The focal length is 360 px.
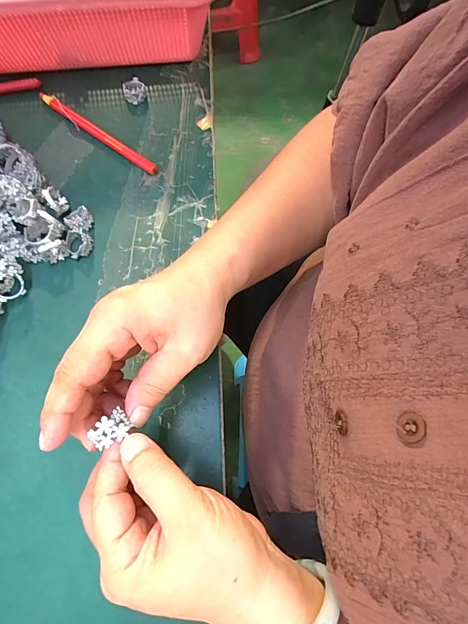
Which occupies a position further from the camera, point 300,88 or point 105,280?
point 300,88

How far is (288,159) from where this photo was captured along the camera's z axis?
0.919 ft

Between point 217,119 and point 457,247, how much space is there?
1.29m

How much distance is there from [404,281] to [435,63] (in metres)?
0.11

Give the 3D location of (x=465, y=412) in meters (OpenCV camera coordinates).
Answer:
(0.093, 0.040, 0.146)

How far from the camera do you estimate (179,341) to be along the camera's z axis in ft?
0.67

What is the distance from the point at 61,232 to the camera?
0.30 m

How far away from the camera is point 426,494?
144 mm

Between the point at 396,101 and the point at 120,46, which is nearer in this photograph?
the point at 396,101

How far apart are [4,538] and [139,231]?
24.5 cm

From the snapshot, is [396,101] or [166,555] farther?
[396,101]

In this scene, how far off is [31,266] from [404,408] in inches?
11.55

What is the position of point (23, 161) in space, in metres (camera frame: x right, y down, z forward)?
(-0.174, -0.124, 0.301)

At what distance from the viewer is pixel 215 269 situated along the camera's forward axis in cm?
22.5

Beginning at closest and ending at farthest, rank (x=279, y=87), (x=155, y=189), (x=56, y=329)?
(x=56, y=329)
(x=155, y=189)
(x=279, y=87)

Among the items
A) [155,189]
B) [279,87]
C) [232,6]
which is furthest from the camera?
[279,87]

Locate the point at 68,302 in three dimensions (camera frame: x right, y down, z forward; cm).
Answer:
(-13.5, -0.7, 29.8)

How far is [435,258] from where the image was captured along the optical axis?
0.16 m

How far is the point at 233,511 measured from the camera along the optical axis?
7.33 inches

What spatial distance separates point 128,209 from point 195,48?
174 mm

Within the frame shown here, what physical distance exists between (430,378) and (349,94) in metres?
0.20

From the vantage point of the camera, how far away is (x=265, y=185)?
270 mm

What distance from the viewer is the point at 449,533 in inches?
5.34
